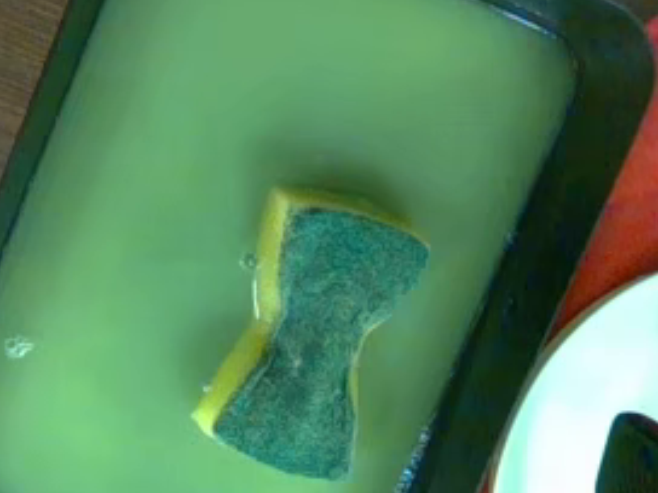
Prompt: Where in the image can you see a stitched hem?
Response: This image doesn't seem to have a stitched hem in it.

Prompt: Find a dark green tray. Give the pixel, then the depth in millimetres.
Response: 97,136, 266 millimetres

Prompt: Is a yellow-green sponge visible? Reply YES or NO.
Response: YES

